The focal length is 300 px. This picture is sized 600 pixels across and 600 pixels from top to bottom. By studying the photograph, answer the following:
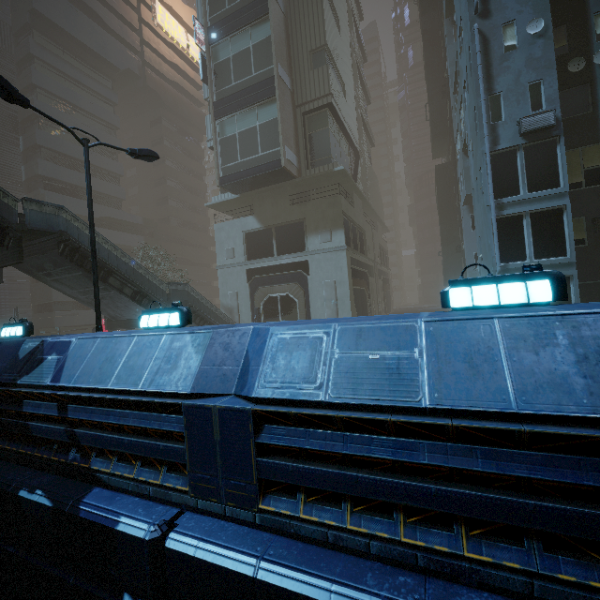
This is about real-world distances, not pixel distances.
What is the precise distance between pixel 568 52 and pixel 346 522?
21294 mm

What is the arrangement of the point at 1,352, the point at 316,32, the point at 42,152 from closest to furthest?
the point at 1,352 < the point at 316,32 < the point at 42,152

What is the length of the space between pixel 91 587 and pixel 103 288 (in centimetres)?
1389

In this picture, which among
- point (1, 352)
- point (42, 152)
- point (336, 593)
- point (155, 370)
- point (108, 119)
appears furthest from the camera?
point (108, 119)

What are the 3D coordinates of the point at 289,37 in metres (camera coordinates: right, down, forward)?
(-0.86, -20.89, 23.92)

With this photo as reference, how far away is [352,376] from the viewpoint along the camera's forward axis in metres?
3.10

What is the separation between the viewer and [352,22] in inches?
1307

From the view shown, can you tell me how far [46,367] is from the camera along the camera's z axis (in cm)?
545

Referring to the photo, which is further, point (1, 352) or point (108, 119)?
point (108, 119)

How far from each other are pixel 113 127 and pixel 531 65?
4224 centimetres

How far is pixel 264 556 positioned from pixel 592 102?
68.1 feet

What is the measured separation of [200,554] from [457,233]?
105ft

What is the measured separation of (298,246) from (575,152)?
16.6 metres

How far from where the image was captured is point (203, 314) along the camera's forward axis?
61.8 ft

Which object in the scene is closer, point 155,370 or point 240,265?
point 155,370

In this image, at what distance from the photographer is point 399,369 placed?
2.95 meters

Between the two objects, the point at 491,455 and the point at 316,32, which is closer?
the point at 491,455

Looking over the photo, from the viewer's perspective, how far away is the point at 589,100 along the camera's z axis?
13688 mm

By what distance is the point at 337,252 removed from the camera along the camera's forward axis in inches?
890

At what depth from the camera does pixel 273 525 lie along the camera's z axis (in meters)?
3.22

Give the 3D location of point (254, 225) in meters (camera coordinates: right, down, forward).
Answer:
(-3.88, -6.35, 25.58)

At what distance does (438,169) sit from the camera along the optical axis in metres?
29.7

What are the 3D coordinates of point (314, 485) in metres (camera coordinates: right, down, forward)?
(0.15, 1.87, 3.04)
